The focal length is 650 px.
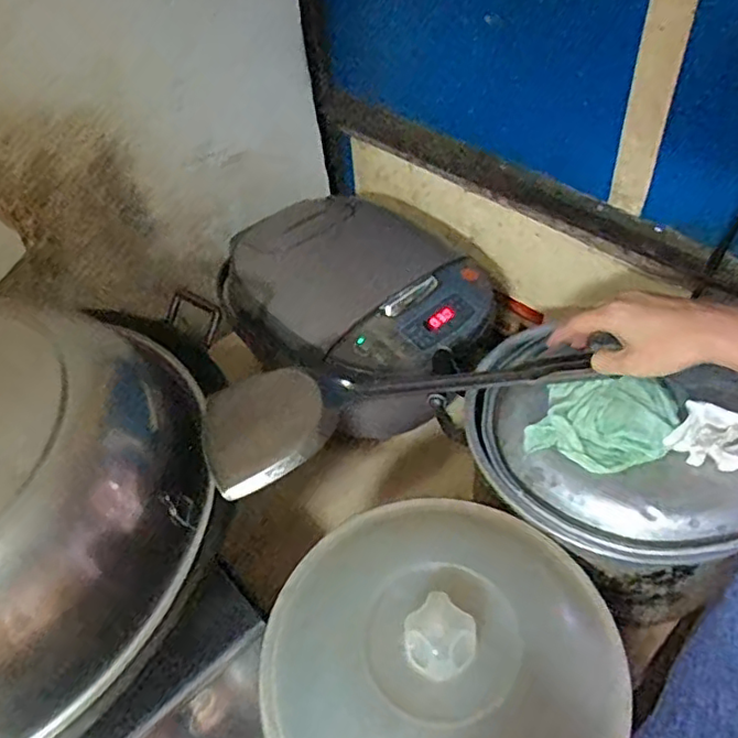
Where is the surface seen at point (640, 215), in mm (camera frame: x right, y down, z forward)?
(271, -154, 636)

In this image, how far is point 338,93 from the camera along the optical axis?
33.99 inches

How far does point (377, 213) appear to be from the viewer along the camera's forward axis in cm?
79.1

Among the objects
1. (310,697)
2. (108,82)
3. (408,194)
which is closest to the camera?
(310,697)

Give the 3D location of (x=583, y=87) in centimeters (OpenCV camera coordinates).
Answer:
(20.7, -27.3, 61.1)

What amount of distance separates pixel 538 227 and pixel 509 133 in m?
0.112

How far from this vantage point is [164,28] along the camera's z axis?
27.70 inches

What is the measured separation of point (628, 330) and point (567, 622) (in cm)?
22.1

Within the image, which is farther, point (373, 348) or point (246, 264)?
point (246, 264)

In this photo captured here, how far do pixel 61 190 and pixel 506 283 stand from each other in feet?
1.783

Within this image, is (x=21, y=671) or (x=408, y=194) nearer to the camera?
(x=21, y=671)

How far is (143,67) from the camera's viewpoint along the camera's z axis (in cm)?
70.1

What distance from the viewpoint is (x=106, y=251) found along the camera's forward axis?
0.773 meters

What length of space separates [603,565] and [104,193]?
0.646 metres

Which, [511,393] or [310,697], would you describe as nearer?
[310,697]

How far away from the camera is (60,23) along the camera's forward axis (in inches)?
24.43

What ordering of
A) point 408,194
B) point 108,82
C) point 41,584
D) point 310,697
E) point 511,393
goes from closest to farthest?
1. point 310,697
2. point 41,584
3. point 511,393
4. point 108,82
5. point 408,194

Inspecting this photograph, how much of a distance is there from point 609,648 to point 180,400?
0.381 metres

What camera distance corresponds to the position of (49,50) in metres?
0.621

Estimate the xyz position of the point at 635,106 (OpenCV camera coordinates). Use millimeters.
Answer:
(245, -243, 583)

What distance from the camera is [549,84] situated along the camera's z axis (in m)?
0.631

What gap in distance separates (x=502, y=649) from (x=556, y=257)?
45.7 cm

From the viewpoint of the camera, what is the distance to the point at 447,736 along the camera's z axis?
41.3 centimetres
